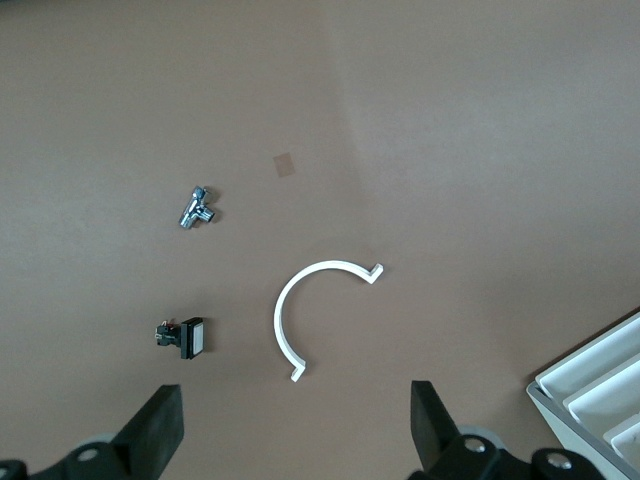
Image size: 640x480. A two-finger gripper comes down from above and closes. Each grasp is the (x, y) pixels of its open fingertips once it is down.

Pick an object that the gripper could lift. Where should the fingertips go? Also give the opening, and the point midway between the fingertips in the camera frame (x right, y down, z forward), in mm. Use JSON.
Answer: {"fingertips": [[174, 333], [215, 339]], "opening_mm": 60, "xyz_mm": [-179, 129, 541]}

